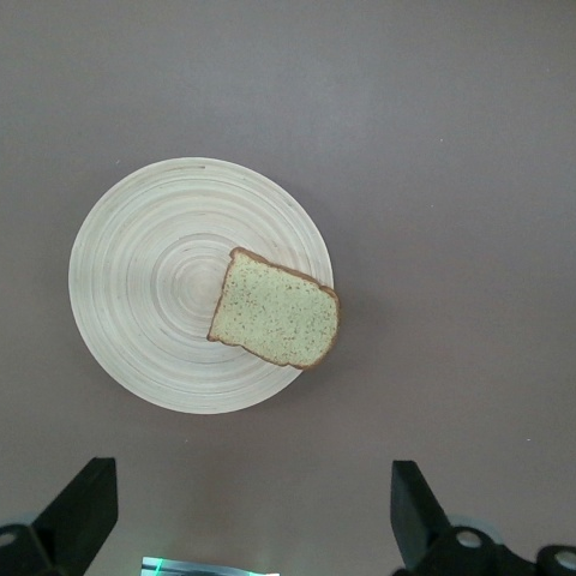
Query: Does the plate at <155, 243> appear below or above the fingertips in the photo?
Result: above
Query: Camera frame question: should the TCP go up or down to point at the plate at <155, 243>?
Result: up
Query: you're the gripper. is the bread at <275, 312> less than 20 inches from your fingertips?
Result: yes
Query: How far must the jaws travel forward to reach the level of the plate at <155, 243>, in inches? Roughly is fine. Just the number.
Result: 15
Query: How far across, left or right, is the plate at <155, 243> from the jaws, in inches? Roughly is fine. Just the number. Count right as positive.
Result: -6
